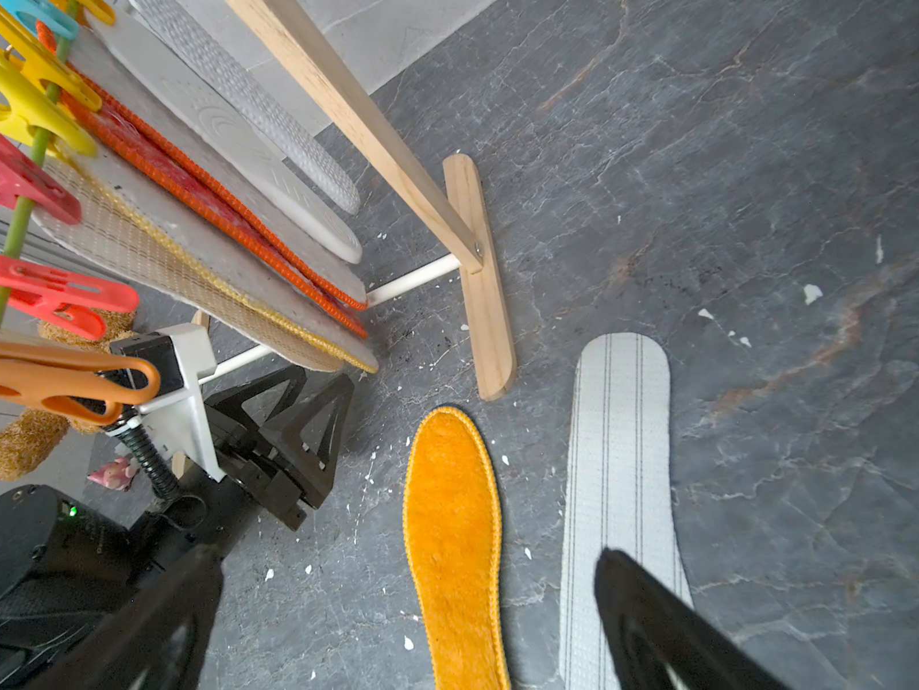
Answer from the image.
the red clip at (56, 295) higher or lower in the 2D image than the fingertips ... higher
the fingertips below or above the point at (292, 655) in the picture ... above
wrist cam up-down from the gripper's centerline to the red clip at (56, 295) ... 3.9cm up
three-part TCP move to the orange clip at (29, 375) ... 12.6cm left / 2.4cm up / 4.5cm forward
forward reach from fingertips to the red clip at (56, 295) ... 7.3cm
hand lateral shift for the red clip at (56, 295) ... 13.5cm left
